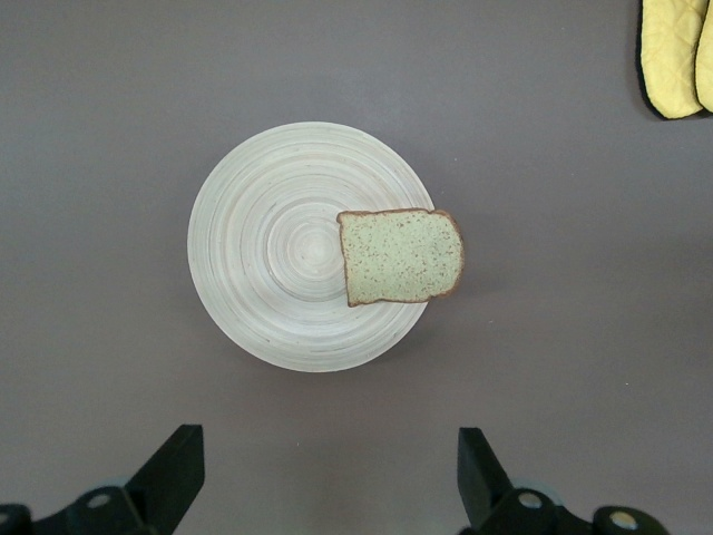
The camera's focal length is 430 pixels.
<question>need to line up on the bread at (404, 256), how much each way
A rough figure will do.</question>
<answer>6 cm to the right; 5 cm up</answer>
<question>Horizontal alignment with the plate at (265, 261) requires moving which way, left or right?</question>
<answer>Left</answer>
<question>How far does the camera sit from the plate? A rough figure will do.</question>
<answer>54 cm</answer>
<question>How far must I push the gripper forward so the fingertips line up with the bread at (404, 256)? A rough figure will do.</question>
<answer>34 cm</answer>
